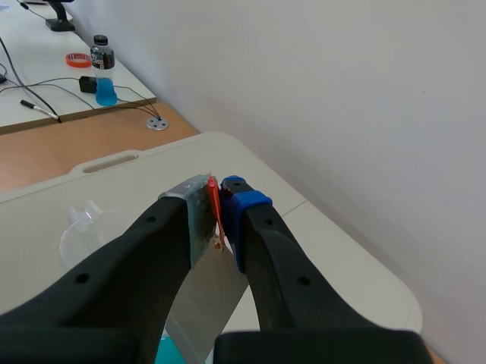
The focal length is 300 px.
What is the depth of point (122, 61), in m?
1.258
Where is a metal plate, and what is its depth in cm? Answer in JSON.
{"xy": [154, 124], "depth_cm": 102.3}
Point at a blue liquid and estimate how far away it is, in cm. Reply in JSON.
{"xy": [105, 90], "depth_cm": 100.5}
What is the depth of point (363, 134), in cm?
61.0
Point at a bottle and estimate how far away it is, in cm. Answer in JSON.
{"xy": [102, 52], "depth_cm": 89.6}
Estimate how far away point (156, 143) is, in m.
0.955
